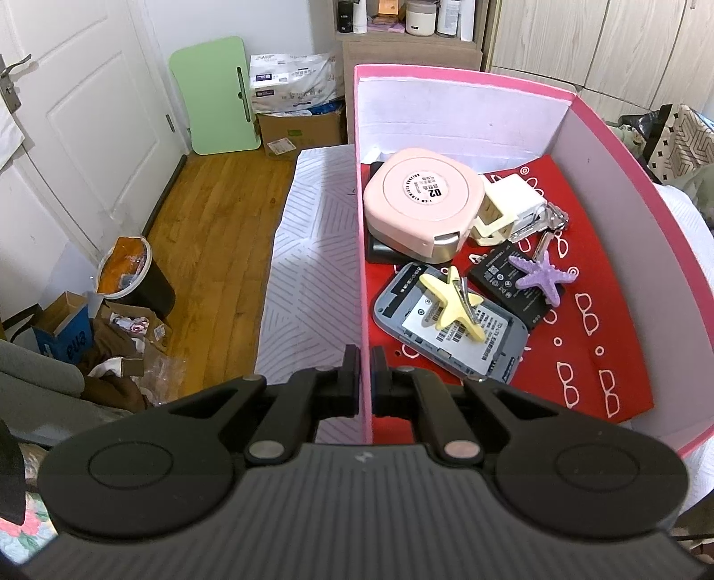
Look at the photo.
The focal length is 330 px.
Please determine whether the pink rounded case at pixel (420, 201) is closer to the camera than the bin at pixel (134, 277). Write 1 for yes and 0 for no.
1
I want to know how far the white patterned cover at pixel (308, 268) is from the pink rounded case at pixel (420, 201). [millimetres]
Around 96 mm, point to point.
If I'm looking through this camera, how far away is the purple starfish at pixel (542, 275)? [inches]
Around 8.6 in.
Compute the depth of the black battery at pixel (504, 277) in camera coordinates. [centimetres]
Maybe 23.2 cm.
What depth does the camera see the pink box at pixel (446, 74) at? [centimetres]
Depth: 23.4 cm.
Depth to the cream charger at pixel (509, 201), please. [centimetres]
The depth is 25.1 cm.
